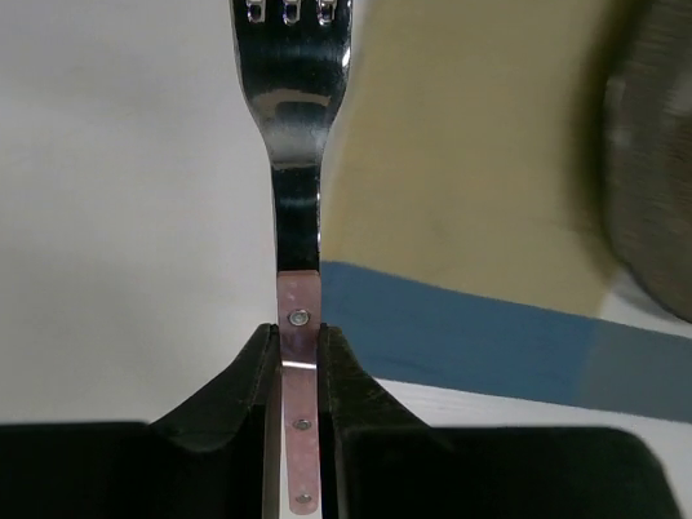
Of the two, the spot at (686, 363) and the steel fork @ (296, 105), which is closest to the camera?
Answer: the steel fork @ (296, 105)
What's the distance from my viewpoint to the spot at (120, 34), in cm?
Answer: about 21.6 cm
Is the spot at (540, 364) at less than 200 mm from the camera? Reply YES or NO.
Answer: NO
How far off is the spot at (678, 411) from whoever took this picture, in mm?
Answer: about 336 mm
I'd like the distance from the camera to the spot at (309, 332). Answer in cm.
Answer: about 12.9 cm
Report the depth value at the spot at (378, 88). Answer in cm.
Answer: about 24.1 cm
